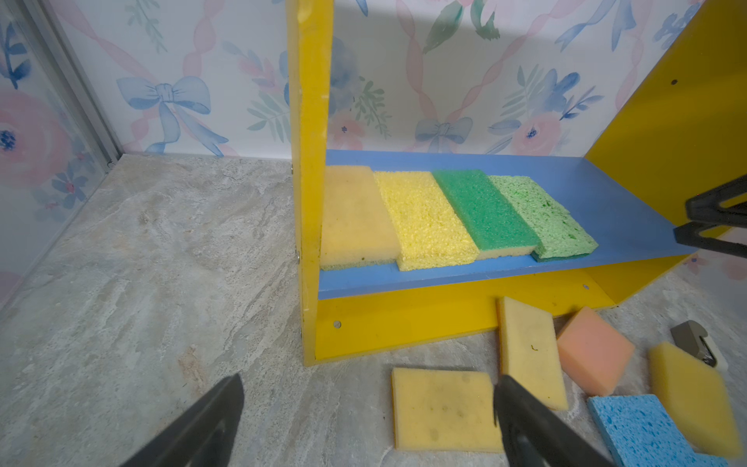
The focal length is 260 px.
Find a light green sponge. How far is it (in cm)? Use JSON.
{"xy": [566, 242], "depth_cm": 26.4}
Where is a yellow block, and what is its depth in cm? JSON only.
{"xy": [530, 360], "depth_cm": 32.3}
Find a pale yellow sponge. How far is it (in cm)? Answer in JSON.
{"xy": [437, 244], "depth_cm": 23.4}
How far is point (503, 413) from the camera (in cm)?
8.8
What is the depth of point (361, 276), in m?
0.215
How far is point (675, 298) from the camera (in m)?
0.483
